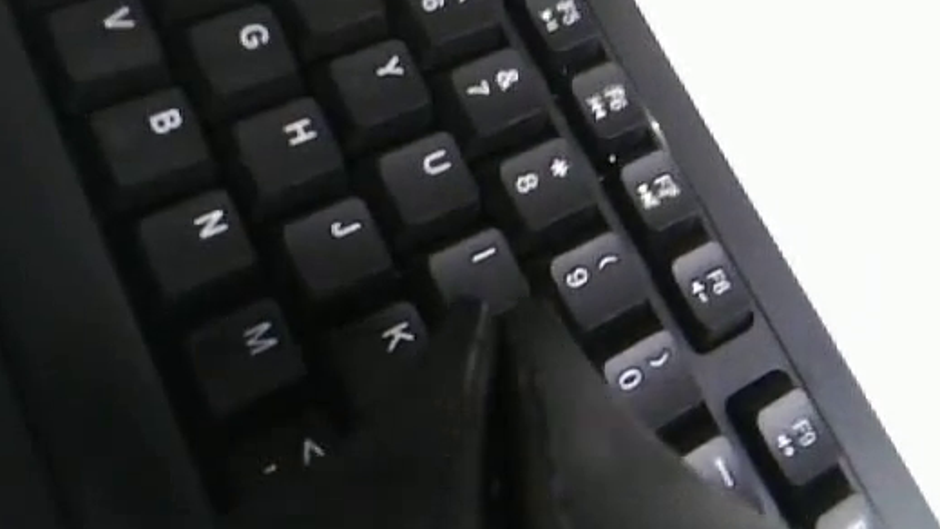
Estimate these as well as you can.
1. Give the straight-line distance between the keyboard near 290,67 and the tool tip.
7.0 centimetres
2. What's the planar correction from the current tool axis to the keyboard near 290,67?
left: 3.5 centimetres, up: 3.4 centimetres
